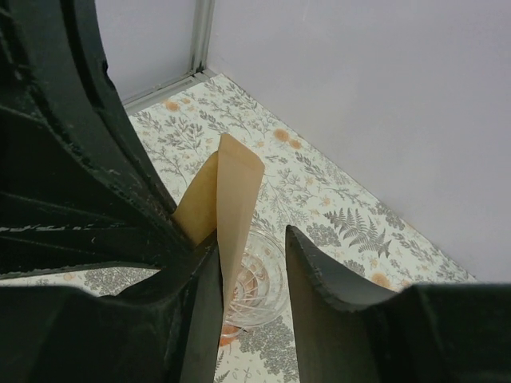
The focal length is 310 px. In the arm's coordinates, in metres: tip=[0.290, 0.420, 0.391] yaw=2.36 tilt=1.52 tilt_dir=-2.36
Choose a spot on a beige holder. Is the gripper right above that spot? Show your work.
Beige holder: at (219, 199)
Where the gripper would land: (195, 364)
Error right in the picture ≈ -0.021 m, after correcting for the viewing angle (in raw pixels, the point is right of the landing spot)
Error up in the picture ≈ -0.001 m
Picture right, in the arm's axes = (cos(yaw), sin(yaw)) = (cos(2.36), sin(2.36)) = (-0.710, 0.704)
Picture up, in the arm's axes = (-sin(yaw), cos(yaw)) = (-0.704, -0.710)
Move = error right × picture right + error up × picture up = -0.021 × (-0.710, 0.704) + (-0.001) × (-0.704, -0.710) = (0.016, -0.014) m
Target = tip + move = (0.290, 0.420) + (0.016, -0.014) = (0.306, 0.406) m
Length of the move = √(0.016² + (-0.014)²) = 0.021 m
Lined up (within 0.02 m)? 0.021 ≥ 0.02, so no
